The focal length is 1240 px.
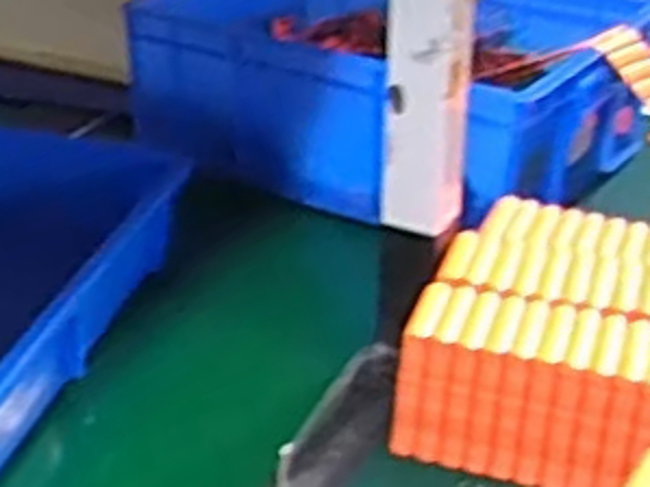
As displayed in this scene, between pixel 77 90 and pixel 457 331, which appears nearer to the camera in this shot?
pixel 457 331

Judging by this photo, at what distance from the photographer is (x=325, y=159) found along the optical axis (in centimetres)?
106.9

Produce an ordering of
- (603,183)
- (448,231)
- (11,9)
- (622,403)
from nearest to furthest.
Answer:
(622,403), (448,231), (603,183), (11,9)

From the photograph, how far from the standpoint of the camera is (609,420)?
2.388 ft

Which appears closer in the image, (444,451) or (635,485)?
(635,485)

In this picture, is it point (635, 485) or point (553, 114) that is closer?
point (635, 485)

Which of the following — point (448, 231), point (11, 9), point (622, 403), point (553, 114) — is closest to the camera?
point (622, 403)

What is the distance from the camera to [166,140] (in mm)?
1118

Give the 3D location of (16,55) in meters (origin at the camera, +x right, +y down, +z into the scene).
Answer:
(-0.343, -0.209, 1.367)

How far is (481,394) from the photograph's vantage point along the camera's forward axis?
74.4cm

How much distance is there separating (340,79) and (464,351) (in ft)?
1.182

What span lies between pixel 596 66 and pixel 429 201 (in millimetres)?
269

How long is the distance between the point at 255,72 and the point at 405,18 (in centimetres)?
33.0

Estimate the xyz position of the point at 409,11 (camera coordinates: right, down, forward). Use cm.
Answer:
(5.1, -14.0, 75.4)

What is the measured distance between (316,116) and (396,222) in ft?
0.847

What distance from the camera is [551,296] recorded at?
31.14 inches

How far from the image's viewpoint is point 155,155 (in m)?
1.107

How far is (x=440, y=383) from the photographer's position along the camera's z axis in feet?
2.460

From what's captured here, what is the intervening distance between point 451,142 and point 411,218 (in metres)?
0.057

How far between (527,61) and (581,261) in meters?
0.338

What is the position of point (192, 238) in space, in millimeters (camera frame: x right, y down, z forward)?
(-115, -5, 1070)

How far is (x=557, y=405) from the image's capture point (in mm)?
733

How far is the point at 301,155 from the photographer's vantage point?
1079 mm
